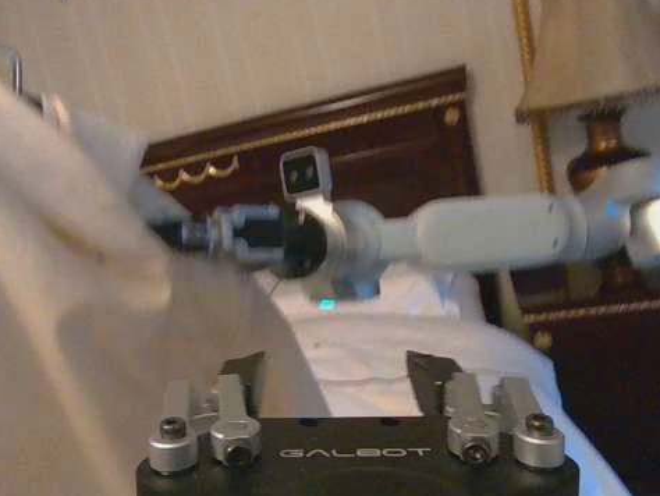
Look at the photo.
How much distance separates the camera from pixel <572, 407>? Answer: Around 142 cm.
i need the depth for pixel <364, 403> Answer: Looks like 98 cm.
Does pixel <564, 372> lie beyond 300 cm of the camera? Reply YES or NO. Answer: NO
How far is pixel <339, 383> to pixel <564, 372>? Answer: Roughly 66 cm in a straight line.
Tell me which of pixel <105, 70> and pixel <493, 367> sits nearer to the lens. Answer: Pixel <493, 367>, by the look of it.
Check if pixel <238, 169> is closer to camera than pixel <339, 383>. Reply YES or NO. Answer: NO
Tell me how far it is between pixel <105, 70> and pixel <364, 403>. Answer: approx 167 cm
